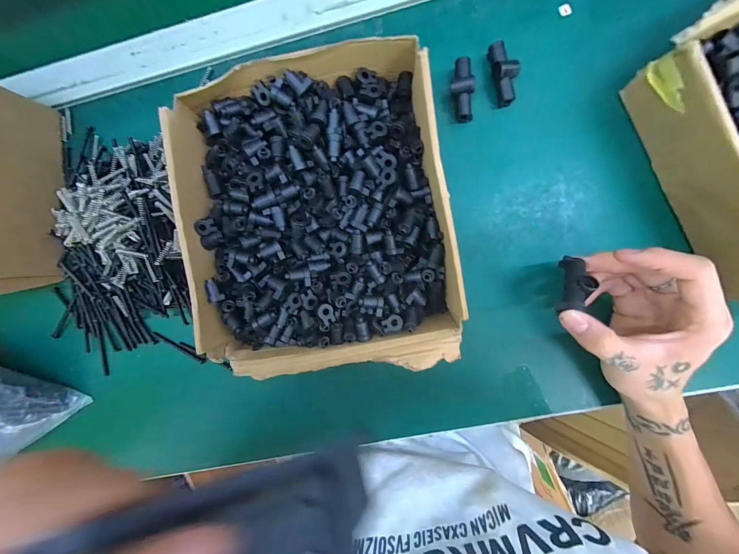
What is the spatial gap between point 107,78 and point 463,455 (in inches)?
22.25

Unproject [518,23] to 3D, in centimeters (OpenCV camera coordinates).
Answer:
(13.5, -23.0, 28.3)

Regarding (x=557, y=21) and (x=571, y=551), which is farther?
(x=557, y=21)

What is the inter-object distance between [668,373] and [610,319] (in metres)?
0.065

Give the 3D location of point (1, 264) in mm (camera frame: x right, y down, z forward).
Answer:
(-325, -11, 276)

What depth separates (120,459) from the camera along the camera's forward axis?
35.2 centimetres

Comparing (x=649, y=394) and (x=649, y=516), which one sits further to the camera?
(x=649, y=516)

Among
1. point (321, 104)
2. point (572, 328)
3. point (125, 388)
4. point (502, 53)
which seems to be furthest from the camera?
point (125, 388)

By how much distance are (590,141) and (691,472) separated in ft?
0.929

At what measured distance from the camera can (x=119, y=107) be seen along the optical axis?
320mm

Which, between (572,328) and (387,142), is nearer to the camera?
(572,328)

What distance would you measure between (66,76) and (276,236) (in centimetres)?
27.4

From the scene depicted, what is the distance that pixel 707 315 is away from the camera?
0.200m

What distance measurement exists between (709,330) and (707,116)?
14.4 cm

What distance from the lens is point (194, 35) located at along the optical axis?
300 mm

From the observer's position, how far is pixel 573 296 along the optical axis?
22.5 cm

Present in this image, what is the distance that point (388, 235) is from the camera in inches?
10.02

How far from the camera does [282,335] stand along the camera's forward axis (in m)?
0.270

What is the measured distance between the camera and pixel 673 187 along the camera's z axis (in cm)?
26.0

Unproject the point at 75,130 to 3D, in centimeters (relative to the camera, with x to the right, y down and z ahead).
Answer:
(-29.5, -14.7, 31.4)

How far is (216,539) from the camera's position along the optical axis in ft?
0.248

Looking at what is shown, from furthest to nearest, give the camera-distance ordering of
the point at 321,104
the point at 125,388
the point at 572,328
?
the point at 125,388, the point at 321,104, the point at 572,328

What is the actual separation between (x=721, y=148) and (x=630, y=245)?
0.095 meters
